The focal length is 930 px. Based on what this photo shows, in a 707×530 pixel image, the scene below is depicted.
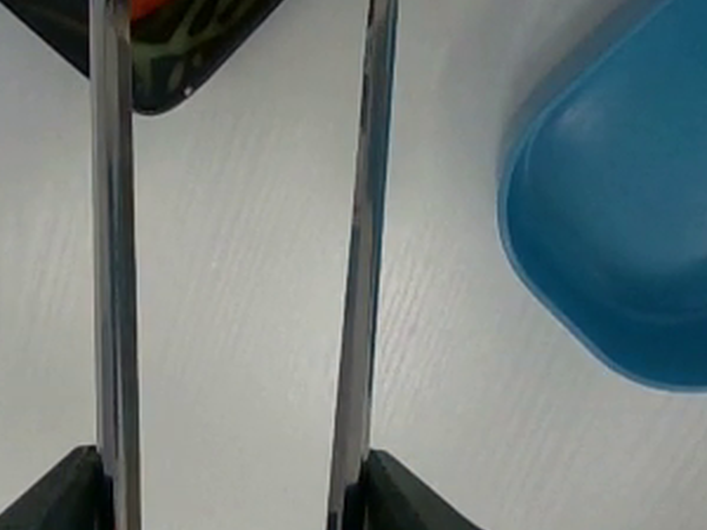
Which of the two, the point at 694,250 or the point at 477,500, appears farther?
the point at 477,500

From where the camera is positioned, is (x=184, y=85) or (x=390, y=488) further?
(x=184, y=85)

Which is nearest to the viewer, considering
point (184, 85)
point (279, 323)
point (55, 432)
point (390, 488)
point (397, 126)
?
point (390, 488)

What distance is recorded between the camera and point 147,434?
348mm

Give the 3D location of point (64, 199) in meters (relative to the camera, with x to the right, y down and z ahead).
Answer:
(-0.102, -0.023, 0.319)

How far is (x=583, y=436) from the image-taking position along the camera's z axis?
331 millimetres

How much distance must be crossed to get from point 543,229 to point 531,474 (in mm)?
94

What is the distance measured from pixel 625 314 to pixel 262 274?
0.12 metres

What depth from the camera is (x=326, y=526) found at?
13.73 inches

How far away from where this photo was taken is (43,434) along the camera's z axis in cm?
35.2

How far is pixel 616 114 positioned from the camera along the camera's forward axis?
29.2cm

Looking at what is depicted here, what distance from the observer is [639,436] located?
1.080ft

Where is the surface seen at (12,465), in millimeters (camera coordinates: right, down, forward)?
(-138, 81, 358)

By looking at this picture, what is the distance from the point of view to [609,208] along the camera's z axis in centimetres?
30.1

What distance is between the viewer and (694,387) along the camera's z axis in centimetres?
27.4

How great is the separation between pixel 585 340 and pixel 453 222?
61mm

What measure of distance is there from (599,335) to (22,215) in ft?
0.65
